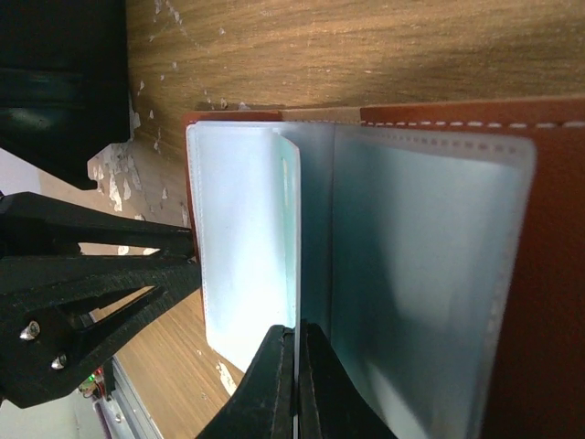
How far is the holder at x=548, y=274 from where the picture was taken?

The depth is 2.3 inches.

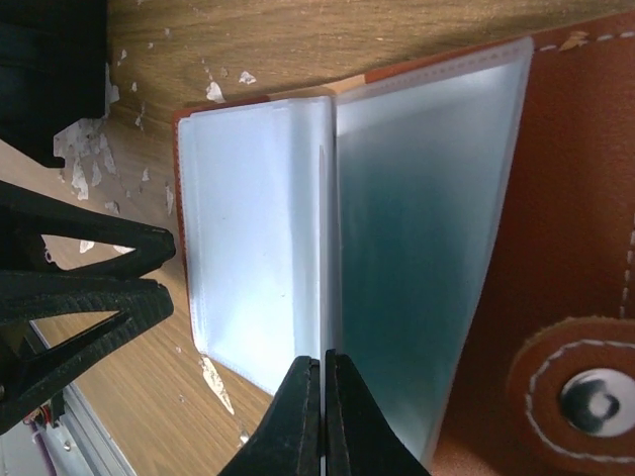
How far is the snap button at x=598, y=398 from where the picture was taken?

The depth is 3.1 inches.

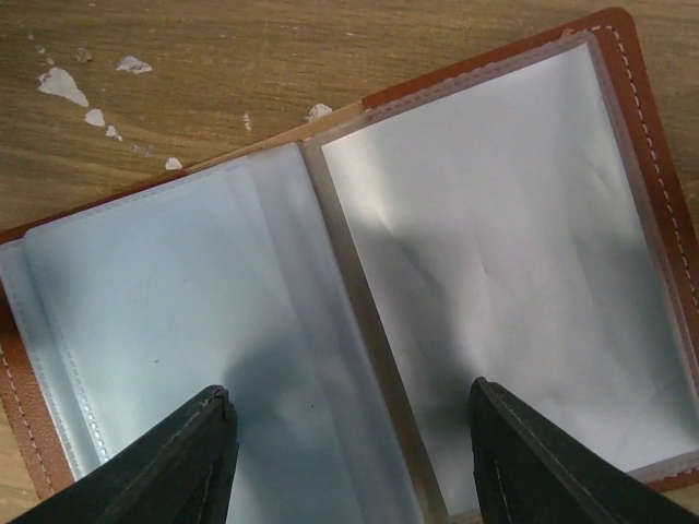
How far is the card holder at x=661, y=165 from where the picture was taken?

The depth is 3.7 inches.

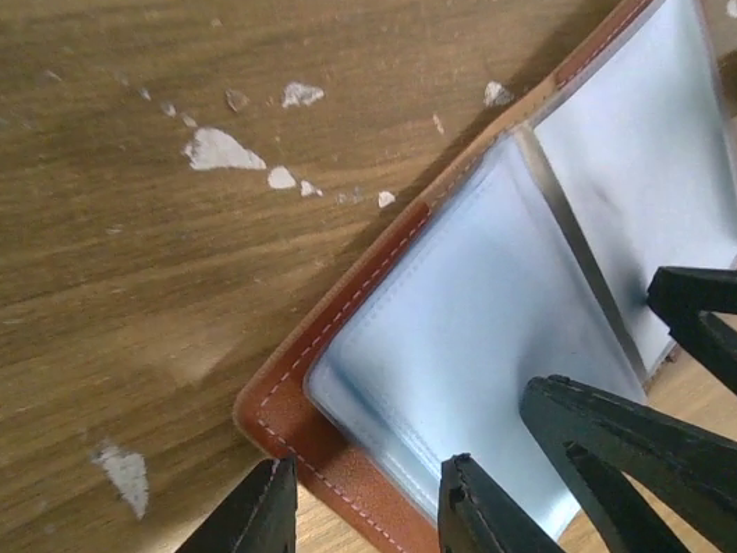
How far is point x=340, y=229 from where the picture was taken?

The depth is 4.3 inches.

